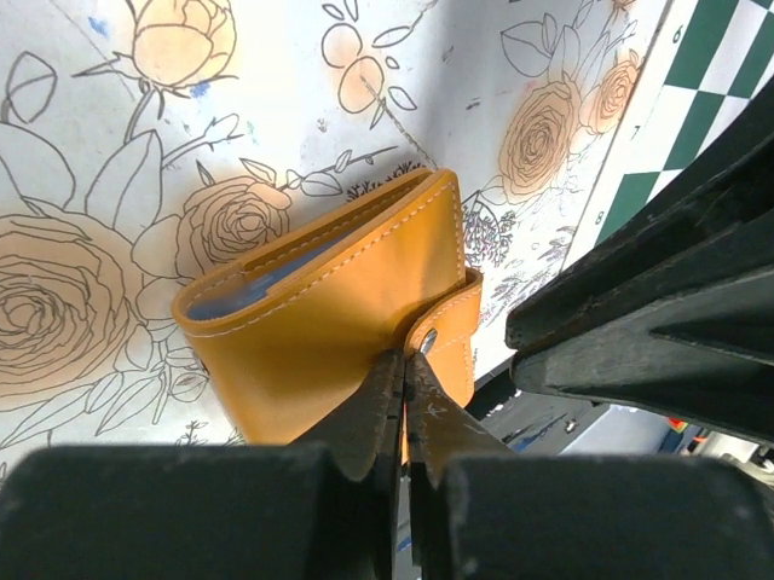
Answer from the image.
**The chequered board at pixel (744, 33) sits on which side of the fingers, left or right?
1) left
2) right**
2

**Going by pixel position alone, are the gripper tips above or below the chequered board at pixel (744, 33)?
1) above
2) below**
2

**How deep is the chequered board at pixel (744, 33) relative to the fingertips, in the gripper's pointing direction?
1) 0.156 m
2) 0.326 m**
1

